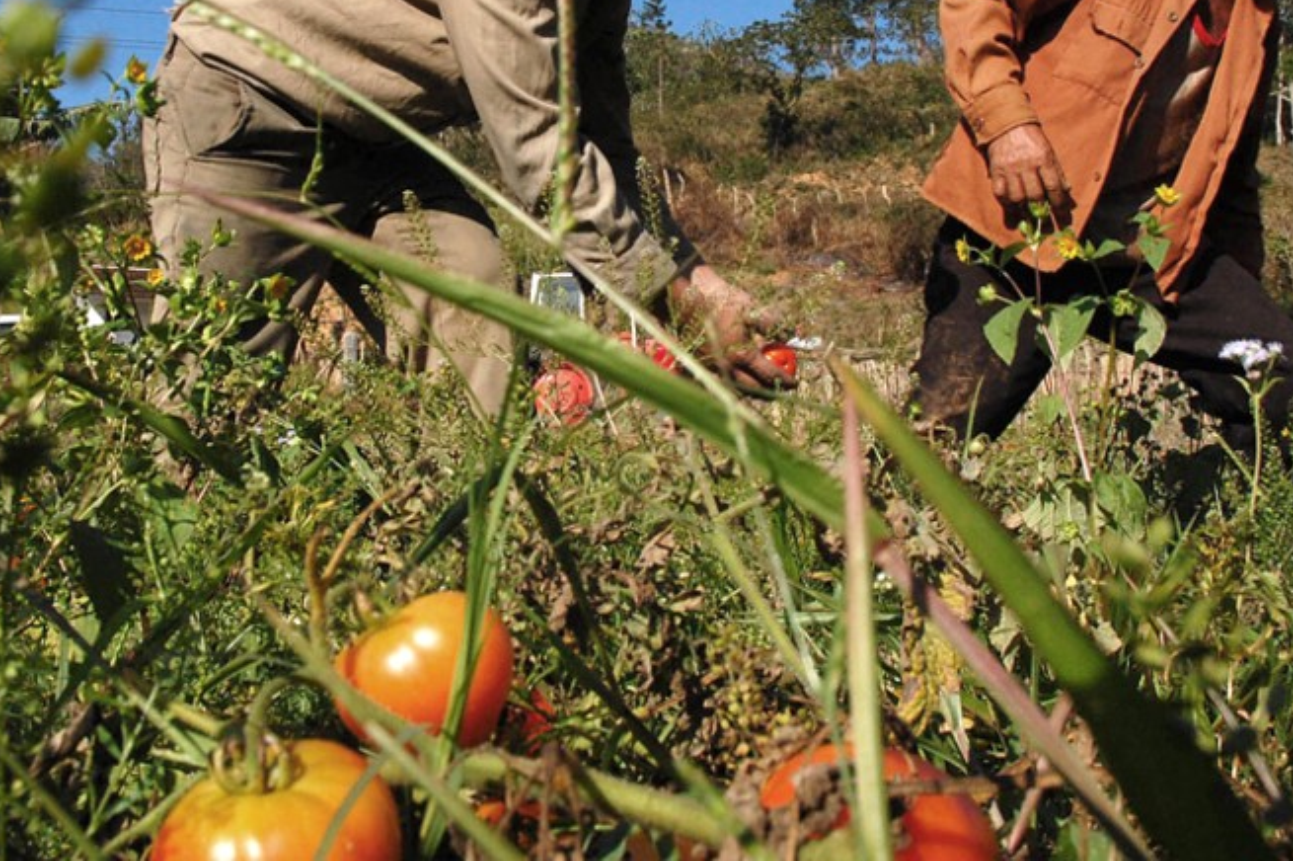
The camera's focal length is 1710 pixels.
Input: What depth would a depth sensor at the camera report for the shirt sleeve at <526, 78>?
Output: around 2.05 m
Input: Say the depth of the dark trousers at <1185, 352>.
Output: around 2.45 m
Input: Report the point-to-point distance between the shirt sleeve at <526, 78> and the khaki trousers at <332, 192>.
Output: around 0.41 m
